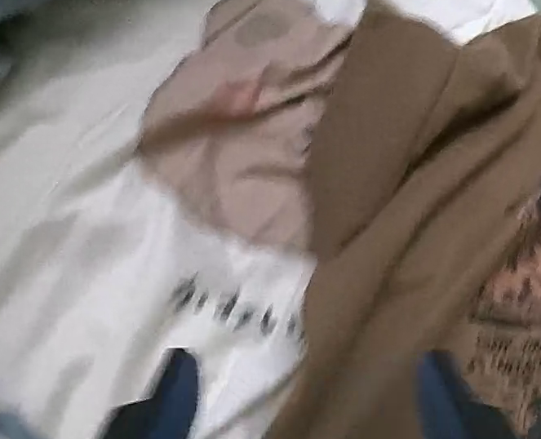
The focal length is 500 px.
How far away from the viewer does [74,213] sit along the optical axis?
0.235 meters

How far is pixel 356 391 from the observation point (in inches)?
10.44

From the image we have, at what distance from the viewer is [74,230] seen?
9.24 inches

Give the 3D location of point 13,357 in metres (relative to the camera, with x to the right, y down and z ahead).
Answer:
(-0.129, 0.067, 0.220)

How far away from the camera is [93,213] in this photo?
0.237 m

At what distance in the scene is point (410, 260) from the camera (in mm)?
282

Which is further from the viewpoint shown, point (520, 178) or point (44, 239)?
point (520, 178)

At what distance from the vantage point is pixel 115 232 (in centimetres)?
24.0

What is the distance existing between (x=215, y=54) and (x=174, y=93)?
4.4 centimetres

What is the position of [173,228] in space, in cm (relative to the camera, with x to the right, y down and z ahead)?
(-4.9, 0.5, 25.2)

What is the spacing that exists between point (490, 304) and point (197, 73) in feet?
0.765

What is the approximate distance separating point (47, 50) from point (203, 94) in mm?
97

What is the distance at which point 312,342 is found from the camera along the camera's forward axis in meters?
0.260

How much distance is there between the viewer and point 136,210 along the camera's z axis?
0.804 feet

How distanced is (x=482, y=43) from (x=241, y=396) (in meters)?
0.275

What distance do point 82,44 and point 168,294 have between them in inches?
5.85

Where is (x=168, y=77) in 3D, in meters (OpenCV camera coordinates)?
(-0.056, -0.077, 0.263)

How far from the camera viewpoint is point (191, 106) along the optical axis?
0.251m

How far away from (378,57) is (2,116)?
215 millimetres
